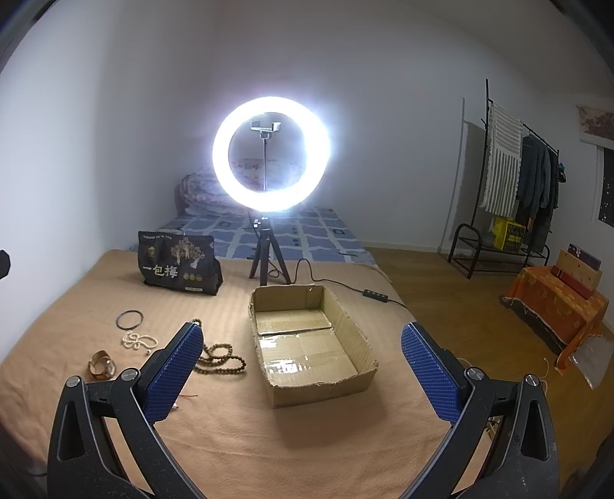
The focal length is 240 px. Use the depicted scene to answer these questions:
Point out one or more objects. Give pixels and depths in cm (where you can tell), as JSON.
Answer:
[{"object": "open cardboard box", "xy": [313, 342], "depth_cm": 43.7}, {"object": "wooden floor", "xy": [461, 307], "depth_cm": 117.5}, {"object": "bangle", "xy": [129, 319]}]

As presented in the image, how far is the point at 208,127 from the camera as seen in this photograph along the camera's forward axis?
1433mm

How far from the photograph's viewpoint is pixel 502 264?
1879mm

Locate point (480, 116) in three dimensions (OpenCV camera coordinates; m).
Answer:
(1.741, -1.355, 1.509)

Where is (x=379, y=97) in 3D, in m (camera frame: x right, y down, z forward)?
(0.602, -1.229, 1.476)

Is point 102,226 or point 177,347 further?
point 102,226

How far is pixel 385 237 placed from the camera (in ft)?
6.423

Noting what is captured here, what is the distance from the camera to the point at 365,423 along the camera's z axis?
0.903ft

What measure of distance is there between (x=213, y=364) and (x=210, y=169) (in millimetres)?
1119

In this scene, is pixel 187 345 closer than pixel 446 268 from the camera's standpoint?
Yes

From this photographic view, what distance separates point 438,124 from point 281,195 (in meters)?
1.893

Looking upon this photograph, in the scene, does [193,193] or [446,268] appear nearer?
[193,193]

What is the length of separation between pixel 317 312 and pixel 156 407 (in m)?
0.480

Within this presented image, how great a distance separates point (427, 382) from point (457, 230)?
81.18 inches

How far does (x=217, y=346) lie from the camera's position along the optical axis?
1.305ft

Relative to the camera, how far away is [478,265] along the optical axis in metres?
1.761

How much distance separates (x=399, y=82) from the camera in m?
1.415

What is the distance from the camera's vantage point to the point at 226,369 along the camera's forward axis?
349 millimetres
